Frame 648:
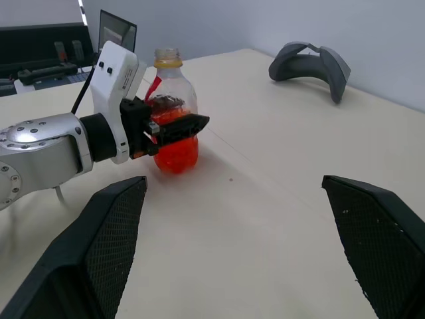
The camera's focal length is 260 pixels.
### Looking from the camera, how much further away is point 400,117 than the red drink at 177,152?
~15.4 centimeters.

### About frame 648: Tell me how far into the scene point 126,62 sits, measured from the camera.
~22.4 centimeters.

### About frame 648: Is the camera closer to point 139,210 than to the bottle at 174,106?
Yes.

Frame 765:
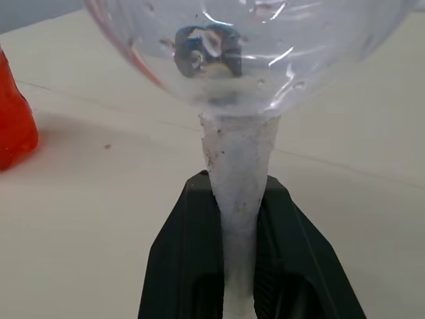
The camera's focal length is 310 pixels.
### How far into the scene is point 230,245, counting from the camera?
~7.3 centimeters.

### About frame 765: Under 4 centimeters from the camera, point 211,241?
No.

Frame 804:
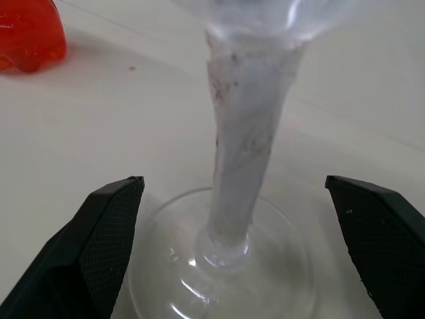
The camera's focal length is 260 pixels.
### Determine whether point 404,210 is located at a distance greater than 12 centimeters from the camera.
No.

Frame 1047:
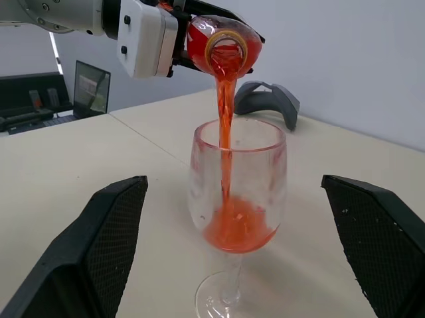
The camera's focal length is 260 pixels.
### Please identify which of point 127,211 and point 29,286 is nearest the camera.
Point 29,286.

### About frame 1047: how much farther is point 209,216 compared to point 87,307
~10.3 centimeters.

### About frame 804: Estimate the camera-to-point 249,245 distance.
~10.6 centimeters.

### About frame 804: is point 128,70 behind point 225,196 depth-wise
Yes.

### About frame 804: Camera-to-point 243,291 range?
~9.6 centimeters.

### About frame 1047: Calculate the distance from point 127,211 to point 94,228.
~1.8 centimeters.

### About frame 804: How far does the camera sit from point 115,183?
~8.8 centimeters.

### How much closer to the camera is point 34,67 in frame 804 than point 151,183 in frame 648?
14.4 centimeters.

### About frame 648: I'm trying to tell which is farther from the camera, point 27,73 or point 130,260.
Point 27,73.

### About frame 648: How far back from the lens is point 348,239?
~8.6 centimeters.

